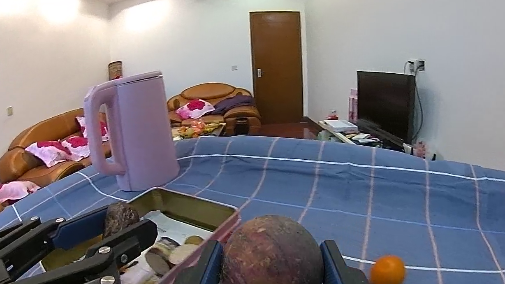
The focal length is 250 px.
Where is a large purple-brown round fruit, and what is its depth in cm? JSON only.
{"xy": [271, 275], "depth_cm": 9.2}
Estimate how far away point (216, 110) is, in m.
3.378
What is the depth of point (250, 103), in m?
3.548
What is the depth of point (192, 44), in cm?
368.5
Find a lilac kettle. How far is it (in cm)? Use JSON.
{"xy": [143, 161], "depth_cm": 42.3}
